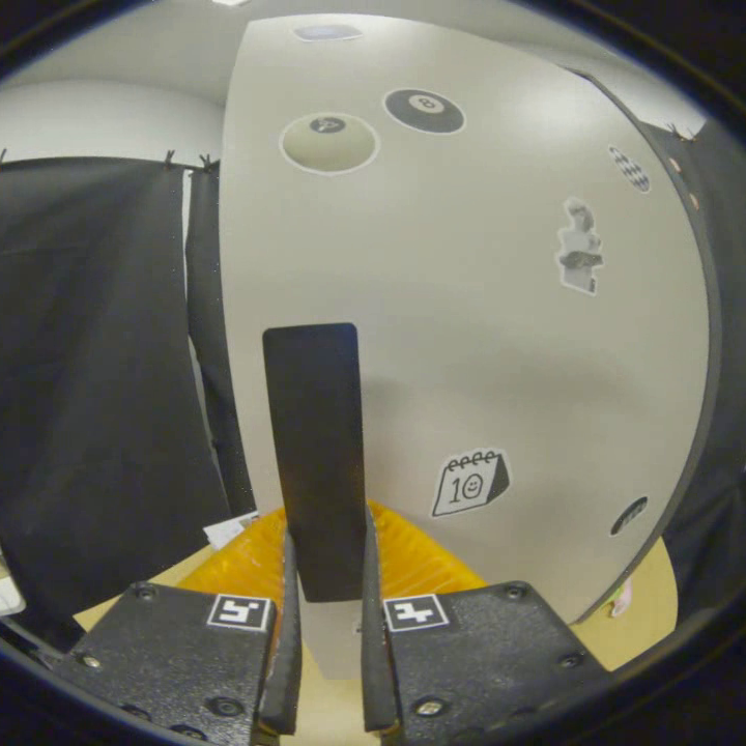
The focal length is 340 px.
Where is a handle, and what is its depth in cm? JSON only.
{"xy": [313, 456], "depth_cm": 11.7}
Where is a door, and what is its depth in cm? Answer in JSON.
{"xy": [484, 311], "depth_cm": 13.9}
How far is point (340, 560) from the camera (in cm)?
12.2
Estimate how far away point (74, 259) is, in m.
0.78
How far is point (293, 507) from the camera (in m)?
0.12
